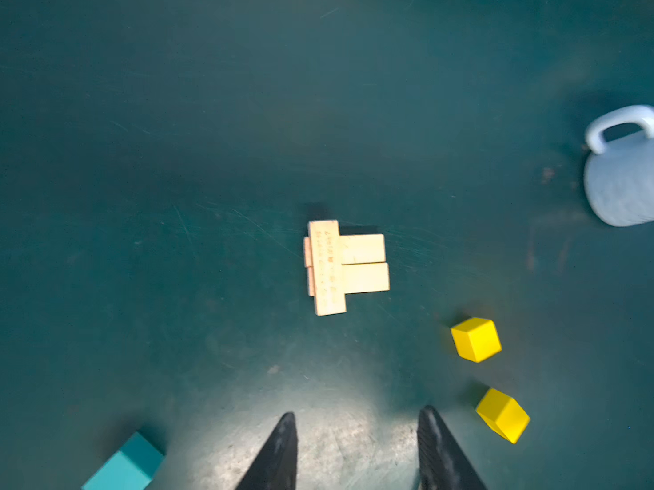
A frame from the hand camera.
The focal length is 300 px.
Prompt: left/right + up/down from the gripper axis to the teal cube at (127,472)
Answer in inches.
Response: Left: 6.2 inches, then down: 5.2 inches.

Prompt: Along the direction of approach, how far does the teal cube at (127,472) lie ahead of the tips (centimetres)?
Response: About 6.2 centimetres.

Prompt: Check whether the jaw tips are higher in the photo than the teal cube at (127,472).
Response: Yes.

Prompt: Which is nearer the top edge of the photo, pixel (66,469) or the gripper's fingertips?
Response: The gripper's fingertips.

